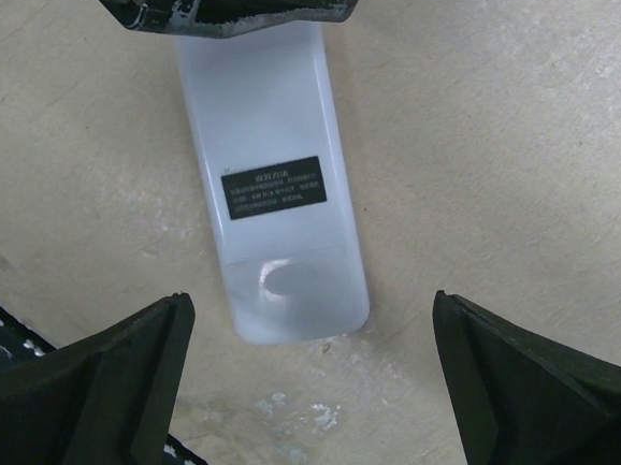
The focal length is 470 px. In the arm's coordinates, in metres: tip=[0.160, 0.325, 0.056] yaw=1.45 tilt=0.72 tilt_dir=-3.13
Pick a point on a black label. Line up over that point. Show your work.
Black label: pixel (282, 186)
Going straight down, the gripper lands at: (323, 272)
Gap right in the picture: about -0.014 m
Gap up in the picture: about 0.035 m
Picture right, in the arm's axes = (cos(yaw), sin(yaw)) = (cos(1.45), sin(1.45)) = (0.121, 0.993)
Picture up, in the arm's axes = (-sin(yaw), cos(yaw)) = (-0.993, 0.121)
Move = gap right * picture right + gap up * picture up = -0.014 * (0.121, 0.993) + 0.035 * (-0.993, 0.121) = (-0.036, -0.010) m
New position = tip + move = (0.160, 0.325) + (-0.036, -0.010) = (0.124, 0.315) m
Length of the move = sqrt((-0.036)^2 + (-0.010)^2) = 0.037 m
Lined up to begin with (within 0.02 m)? 0.037 >= 0.02, so no
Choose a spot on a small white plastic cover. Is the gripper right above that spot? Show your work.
Small white plastic cover: pixel (254, 75)
Going straight down, the gripper lands at: (323, 272)
Gap right in the picture: about -0.024 m
Gap up in the picture: about 0.074 m
Picture right, in the arm's axes = (cos(yaw), sin(yaw)) = (cos(1.45), sin(1.45)) = (0.121, 0.993)
Picture up, in the arm's axes = (-sin(yaw), cos(yaw)) = (-0.993, 0.121)
Move = gap right * picture right + gap up * picture up = -0.024 * (0.121, 0.993) + 0.074 * (-0.993, 0.121) = (-0.076, -0.015) m
New position = tip + move = (0.160, 0.325) + (-0.076, -0.015) = (0.084, 0.310) m
Length of the move = sqrt((-0.076)^2 + (-0.015)^2) = 0.077 m
Lined up (within 0.02 m)? 0.077 >= 0.02, so no
